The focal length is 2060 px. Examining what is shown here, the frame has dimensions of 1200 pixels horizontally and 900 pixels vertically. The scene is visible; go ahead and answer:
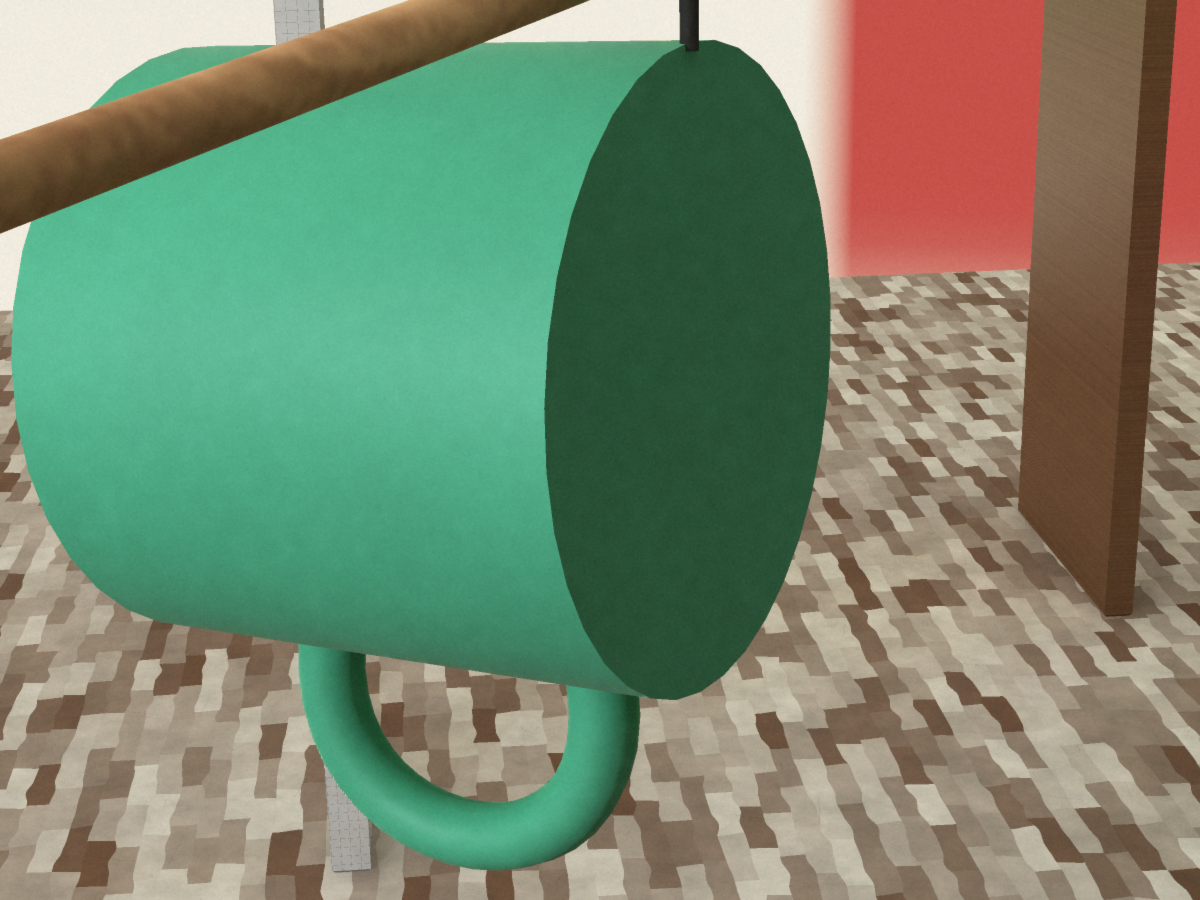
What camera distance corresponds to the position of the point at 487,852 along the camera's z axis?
0.297 m

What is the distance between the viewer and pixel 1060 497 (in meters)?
2.780

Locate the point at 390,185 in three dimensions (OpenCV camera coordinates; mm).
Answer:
(-25, -31, 241)

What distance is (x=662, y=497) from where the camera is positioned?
0.254m

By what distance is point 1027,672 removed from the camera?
2.474 meters

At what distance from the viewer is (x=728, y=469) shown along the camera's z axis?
27.0cm

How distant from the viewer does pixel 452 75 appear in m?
0.252

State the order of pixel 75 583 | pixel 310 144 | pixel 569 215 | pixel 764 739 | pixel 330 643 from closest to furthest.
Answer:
pixel 569 215, pixel 310 144, pixel 330 643, pixel 764 739, pixel 75 583

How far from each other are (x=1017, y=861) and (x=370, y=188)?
1.922m

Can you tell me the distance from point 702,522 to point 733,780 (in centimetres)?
199.9

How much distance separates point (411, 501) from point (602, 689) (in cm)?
3.8

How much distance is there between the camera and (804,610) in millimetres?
2662

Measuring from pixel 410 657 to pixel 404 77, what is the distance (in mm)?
74

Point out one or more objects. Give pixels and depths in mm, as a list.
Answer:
- mug (450, 395): 231 mm

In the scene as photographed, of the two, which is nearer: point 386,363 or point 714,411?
point 386,363

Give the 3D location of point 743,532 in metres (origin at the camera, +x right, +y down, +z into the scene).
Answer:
(0.019, 0.011, 0.276)

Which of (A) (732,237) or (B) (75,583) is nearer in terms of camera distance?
(A) (732,237)

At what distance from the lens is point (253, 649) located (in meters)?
2.575
